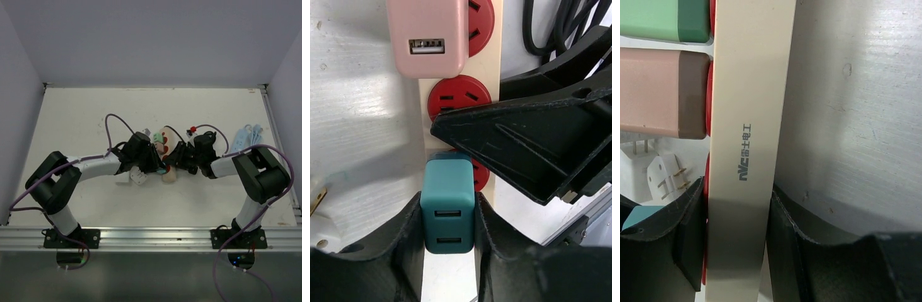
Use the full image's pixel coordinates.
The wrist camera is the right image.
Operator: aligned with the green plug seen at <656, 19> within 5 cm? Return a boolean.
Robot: False
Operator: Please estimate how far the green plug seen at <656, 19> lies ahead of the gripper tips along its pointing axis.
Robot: 24 mm along the approach axis.
